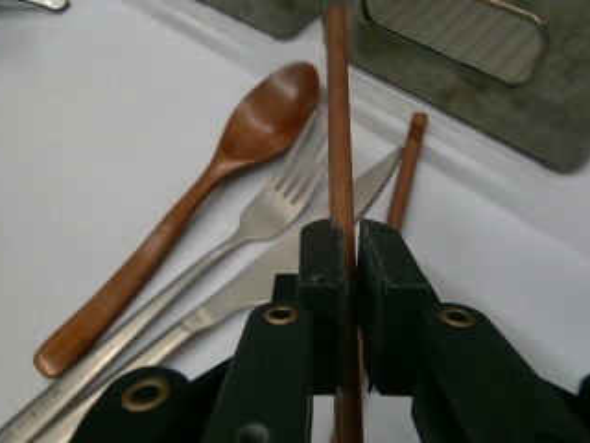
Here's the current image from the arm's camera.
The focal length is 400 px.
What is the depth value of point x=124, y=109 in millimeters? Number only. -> 241
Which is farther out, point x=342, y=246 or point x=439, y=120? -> point x=439, y=120
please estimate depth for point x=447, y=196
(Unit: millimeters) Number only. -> 176
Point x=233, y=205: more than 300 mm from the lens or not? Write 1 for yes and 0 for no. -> 0
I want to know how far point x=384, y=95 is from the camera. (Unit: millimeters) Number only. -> 213
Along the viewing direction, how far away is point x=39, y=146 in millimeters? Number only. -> 236
